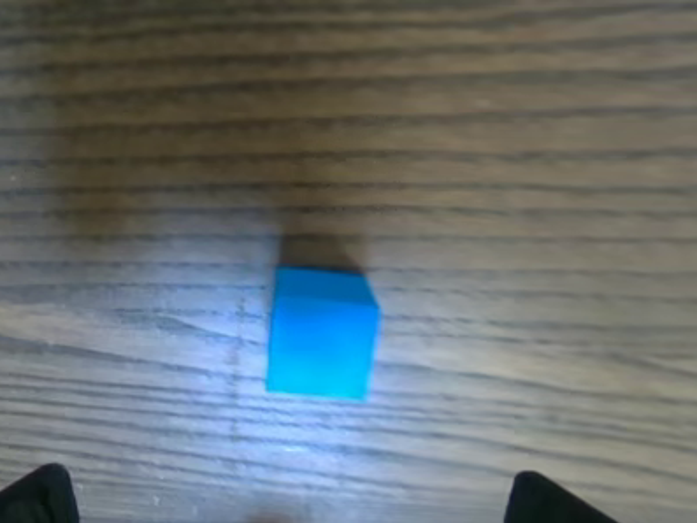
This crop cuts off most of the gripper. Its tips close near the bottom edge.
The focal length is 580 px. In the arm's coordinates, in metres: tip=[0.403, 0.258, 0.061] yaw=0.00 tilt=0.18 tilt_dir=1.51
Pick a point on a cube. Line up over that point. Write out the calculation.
Cube: pixel (318, 330)
Where the gripper would land: (288, 386)
Gap right in the image ~ 0.007 m
Gap up in the image ~ 0.015 m
Image right, in the arm's axes = (cos(yaw), sin(yaw)) = (cos(0.00), sin(0.00)) = (1.000, 0.000)
Image up, in the arm's axes = (-sin(yaw), cos(yaw)) = (0.000, 1.000)
Move = gap right * image right + gap up * image up = 0.007 * (1.000, 0.000) + 0.015 * (0.000, 1.000) = (0.007, 0.015) m
Goal = tip + move = (0.403, 0.258) + (0.007, 0.015) = (0.410, 0.273) m
Length of the move = sqrt(0.007**2 + 0.015**2) = 0.017 m
Lined up to begin with (within 0.02 m)? 0.017 < 0.02, so yes
